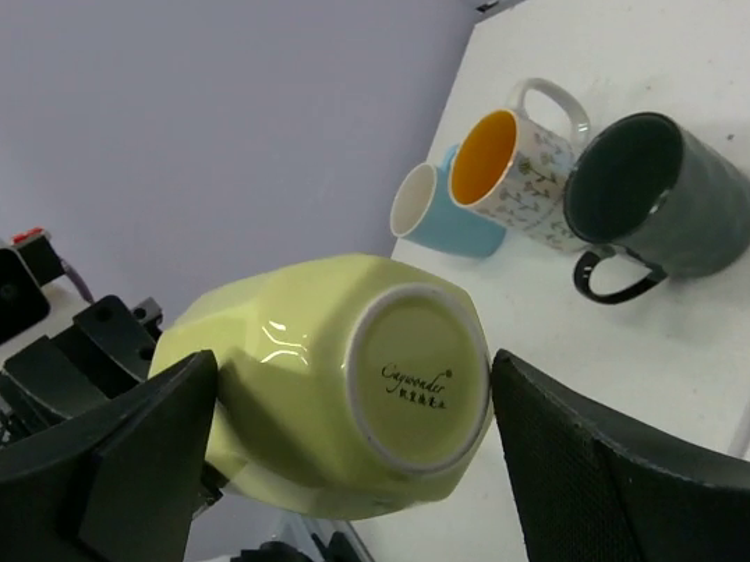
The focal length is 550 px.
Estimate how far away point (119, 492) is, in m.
0.08
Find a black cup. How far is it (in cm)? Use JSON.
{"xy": [697, 209], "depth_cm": 32.2}
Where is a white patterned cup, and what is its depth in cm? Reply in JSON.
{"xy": [510, 168], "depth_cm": 40.8}
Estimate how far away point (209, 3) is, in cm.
71.2
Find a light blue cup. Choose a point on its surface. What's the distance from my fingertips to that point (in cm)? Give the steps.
Where the fingertips would meet: pixel (351, 348), depth ≈ 14.9 cm
Light blue cup: pixel (424, 216), depth ≈ 53.8 cm
Forward = object depth − fingertip depth = 53.8 − 14.9 = 38.9 cm
Right of the fingertips ≈ 6.8 cm
Down from the fingertips ≈ -8.2 cm
Straight-line distance = √(forward² + right² + down²) = √(38.9² + 6.8² + (-8.2)²) = 40.3 cm
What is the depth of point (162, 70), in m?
0.70
